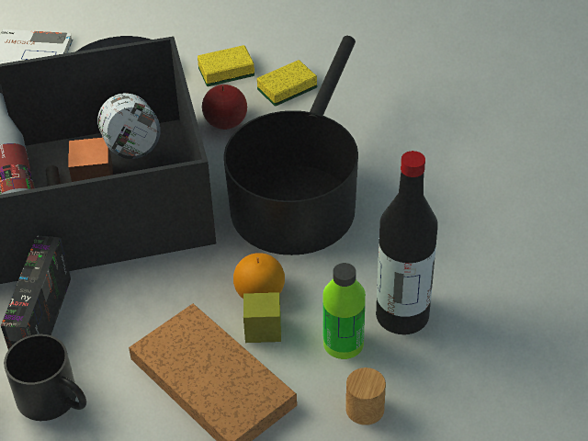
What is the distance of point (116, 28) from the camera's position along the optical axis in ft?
7.090

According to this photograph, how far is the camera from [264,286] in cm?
164.8

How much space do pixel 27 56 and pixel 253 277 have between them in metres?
0.708

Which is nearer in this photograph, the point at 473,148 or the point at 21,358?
the point at 21,358

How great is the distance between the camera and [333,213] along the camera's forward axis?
1722 millimetres

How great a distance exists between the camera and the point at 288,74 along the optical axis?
2014mm

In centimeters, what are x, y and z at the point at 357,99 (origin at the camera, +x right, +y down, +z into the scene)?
(10.9, -20.6, 200.5)

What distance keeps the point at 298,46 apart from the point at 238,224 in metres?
0.472

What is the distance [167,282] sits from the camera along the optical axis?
67.98 inches

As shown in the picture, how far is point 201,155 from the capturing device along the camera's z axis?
5.464 feet

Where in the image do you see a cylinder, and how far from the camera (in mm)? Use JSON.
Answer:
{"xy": [366, 396], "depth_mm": 1507}

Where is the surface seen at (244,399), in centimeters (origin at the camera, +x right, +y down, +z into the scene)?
(-6.5, 23.5, 154.5)

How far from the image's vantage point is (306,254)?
69.25 inches

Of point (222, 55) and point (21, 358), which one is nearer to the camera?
point (21, 358)

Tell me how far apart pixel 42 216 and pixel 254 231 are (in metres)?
0.310

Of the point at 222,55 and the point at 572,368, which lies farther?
the point at 222,55

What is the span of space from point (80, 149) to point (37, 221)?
0.212 meters

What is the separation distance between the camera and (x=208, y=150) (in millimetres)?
1925
